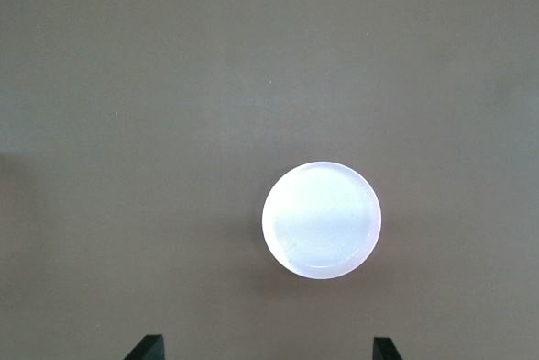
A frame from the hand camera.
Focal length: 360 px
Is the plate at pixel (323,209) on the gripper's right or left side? Right
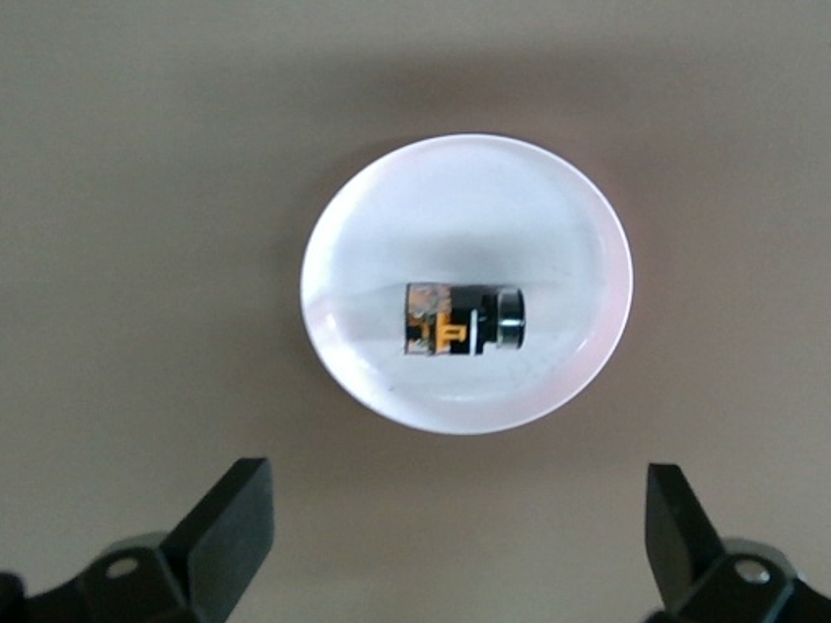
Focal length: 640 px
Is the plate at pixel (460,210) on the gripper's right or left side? Left
